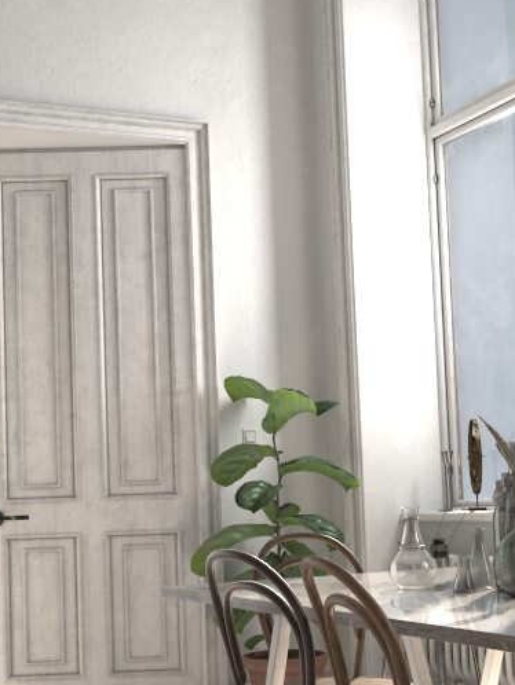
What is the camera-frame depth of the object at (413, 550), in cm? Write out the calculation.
Edge pixels: (413, 507), (413, 589)
True span across the view ~ 22.1 cm
Apparent span = 589 - 507 = 82 px
Focal length ~ 1220 px
Depth = focal length * true span / apparent span = 1220 * 22.1 / 82 = 328.8 cm
